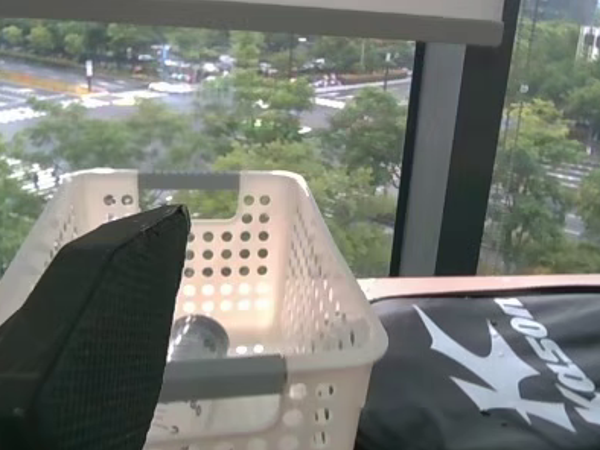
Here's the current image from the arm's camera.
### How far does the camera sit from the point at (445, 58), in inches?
32.1

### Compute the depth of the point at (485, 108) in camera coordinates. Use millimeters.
761

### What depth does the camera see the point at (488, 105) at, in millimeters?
759

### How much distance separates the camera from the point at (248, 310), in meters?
0.461

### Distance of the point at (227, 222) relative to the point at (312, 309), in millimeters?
95

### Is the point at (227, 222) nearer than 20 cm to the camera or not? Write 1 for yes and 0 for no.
0

